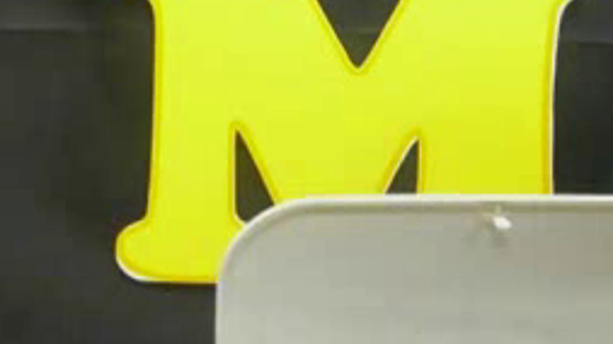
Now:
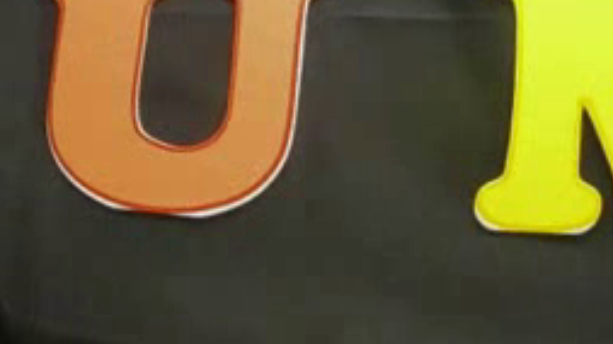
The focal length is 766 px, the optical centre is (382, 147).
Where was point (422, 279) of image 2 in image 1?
[65, 336]
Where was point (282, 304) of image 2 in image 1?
out of view
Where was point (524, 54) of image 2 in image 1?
[164, 68]
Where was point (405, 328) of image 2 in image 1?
out of view
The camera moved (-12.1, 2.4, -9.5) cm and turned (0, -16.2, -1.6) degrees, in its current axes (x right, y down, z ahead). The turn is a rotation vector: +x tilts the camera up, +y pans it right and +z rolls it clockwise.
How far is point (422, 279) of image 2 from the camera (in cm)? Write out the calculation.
Same point in image 1: (65, 336)
Lens distortion: too large to triangulate
Depth ≈ 63.6 cm
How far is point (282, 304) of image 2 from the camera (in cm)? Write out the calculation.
Same point in image 1: out of view, so can't triangulate
Depth ≈ 64.6 cm
